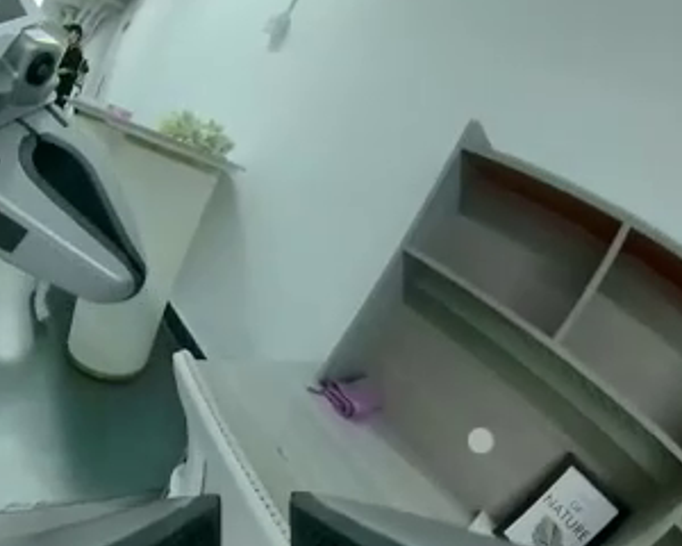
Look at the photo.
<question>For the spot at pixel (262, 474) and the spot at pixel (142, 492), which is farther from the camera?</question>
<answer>spot at pixel (142, 492)</answer>
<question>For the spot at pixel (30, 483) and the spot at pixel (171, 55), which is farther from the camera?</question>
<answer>spot at pixel (171, 55)</answer>
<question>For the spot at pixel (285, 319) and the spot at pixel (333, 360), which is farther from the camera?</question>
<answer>spot at pixel (285, 319)</answer>
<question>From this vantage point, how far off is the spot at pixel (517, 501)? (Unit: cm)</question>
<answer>55.3</answer>
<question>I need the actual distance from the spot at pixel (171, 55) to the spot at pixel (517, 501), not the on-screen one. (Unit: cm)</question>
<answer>274.7</answer>
